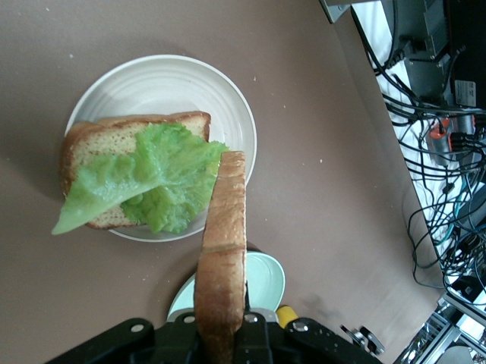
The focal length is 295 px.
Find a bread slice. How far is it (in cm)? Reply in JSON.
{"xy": [222, 265], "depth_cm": 11.2}
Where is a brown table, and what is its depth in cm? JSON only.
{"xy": [320, 190], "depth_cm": 49.5}
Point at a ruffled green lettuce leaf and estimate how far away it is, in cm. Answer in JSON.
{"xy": [148, 182], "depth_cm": 26.2}
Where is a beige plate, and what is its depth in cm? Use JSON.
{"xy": [227, 99], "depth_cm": 32.4}
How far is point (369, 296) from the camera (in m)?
0.781
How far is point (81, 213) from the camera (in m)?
0.230
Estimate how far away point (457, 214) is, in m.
0.826
